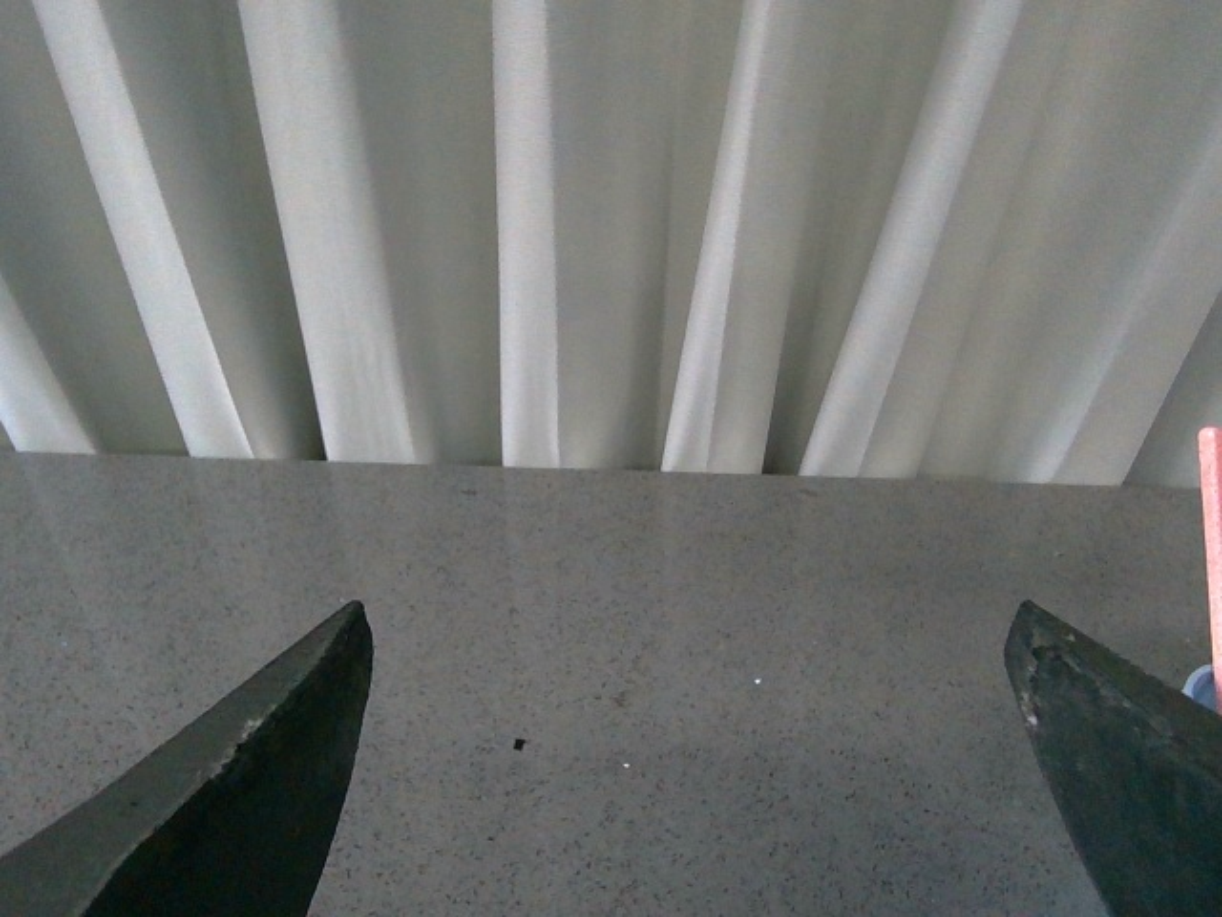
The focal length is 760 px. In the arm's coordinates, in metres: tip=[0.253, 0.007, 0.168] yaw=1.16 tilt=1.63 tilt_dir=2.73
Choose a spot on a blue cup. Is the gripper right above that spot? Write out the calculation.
Blue cup: at (1201, 681)
Going straight down, the gripper lands: below the picture
Error right in the picture ≈ 0.264 m
Error up in the picture ≈ 0.180 m
Picture right, in the arm's axes = (cos(yaw), sin(yaw)) = (cos(1.16), sin(1.16)) = (0.399, 0.917)
Picture up, in the arm's axes = (-sin(yaw), cos(yaw)) = (-0.917, 0.399)
Move = error right * picture right + error up * picture up = 0.264 * (0.399, 0.917) + 0.180 * (-0.917, 0.399) = (-0.060, 0.314) m
New position = tip + move = (0.253, 0.007) + (-0.060, 0.314) = (0.193, 0.321) m
Length of the move = sqrt((-0.060)^2 + 0.314^2) = 0.320 m
Lined up (within 0.02 m)? 0.320 >= 0.02, so no
